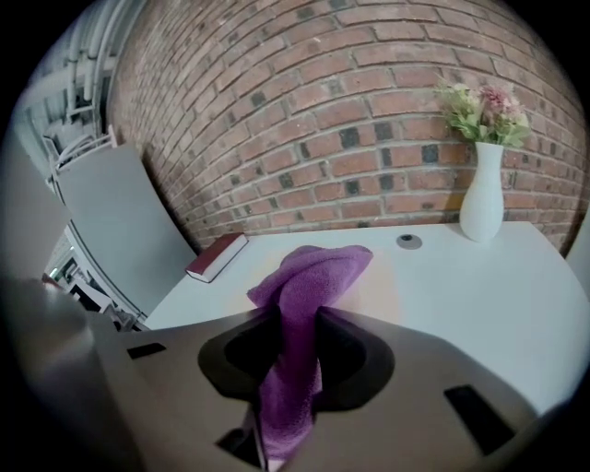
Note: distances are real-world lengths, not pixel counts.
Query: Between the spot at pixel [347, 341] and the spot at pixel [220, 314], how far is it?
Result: 0.323 m.
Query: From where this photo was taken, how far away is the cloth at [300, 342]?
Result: 0.090 m.
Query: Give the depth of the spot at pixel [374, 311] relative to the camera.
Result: 0.189 m.
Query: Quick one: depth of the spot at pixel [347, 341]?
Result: 0.063 m.
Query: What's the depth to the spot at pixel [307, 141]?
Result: 0.306 m.
